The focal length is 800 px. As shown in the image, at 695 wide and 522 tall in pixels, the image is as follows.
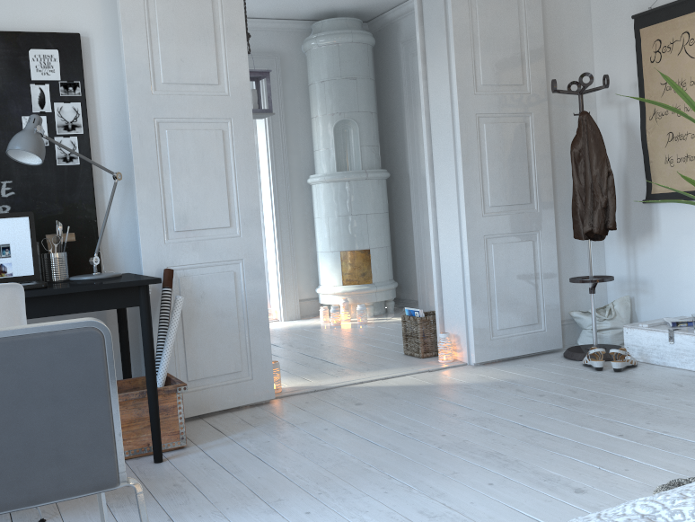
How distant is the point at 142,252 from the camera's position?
3.75m

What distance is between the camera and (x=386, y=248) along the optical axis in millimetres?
7369

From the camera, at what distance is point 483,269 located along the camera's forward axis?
476cm

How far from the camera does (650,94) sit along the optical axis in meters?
4.81

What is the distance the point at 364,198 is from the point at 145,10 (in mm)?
3666

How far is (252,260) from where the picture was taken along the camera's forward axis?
4100mm

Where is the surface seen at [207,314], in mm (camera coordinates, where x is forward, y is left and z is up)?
(3953, 698, -269)

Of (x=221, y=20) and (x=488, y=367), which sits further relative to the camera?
(x=488, y=367)

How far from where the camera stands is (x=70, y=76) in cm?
370

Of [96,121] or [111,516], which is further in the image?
[96,121]

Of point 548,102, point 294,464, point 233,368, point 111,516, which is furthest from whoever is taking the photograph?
point 548,102

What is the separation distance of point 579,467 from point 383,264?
455 cm

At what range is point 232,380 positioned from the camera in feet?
13.2

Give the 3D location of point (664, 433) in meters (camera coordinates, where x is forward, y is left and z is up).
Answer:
(3.19, -1.24, -0.68)

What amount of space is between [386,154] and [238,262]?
4.09 meters

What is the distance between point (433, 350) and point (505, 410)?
1477mm

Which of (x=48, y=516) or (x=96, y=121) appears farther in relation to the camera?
(x=96, y=121)

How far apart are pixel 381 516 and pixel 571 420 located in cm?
129

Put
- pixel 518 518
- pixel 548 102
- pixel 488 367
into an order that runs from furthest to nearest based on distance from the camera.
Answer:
1. pixel 548 102
2. pixel 488 367
3. pixel 518 518

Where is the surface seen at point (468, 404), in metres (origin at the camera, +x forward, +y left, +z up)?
(3.87, -0.58, -0.69)

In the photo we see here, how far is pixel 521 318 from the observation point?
192 inches

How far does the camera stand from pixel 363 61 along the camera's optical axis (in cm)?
724

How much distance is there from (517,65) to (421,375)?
195 centimetres
